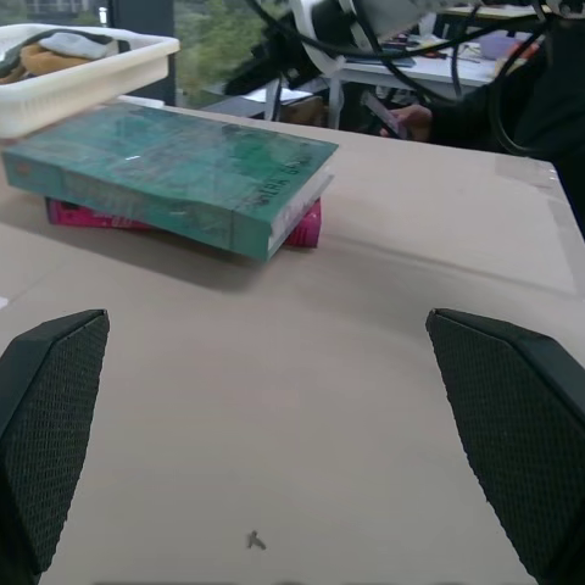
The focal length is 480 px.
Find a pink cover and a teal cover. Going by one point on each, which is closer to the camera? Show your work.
Pink cover: pixel (63, 213), depth ≈ 39.3 cm
Teal cover: pixel (217, 183), depth ≈ 34.7 cm
Compare the depths: 34.7 < 39.3
Closer: teal cover
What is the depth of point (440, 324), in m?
0.095
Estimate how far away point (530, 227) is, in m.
0.430
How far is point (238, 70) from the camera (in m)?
0.407
